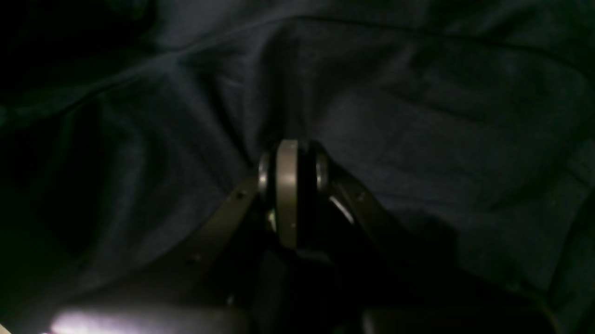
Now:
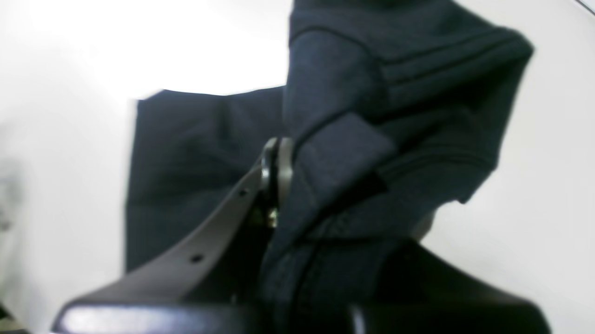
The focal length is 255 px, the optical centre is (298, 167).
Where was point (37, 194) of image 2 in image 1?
out of view
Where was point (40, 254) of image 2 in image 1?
out of view
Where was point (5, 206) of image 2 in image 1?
out of view
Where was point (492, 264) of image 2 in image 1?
out of view
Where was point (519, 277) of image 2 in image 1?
out of view
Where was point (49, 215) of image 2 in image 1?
out of view
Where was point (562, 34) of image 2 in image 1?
out of view
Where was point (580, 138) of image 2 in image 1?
out of view
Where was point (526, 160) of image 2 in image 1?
out of view
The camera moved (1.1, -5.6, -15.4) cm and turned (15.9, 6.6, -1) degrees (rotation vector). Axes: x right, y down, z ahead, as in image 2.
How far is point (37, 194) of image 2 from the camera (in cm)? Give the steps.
In image 1: out of view, so can't triangulate
Estimated depth ≈ 27.9 cm
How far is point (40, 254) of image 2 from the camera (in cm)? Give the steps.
In image 1: out of view, so can't triangulate
Estimated depth ≈ 26.4 cm
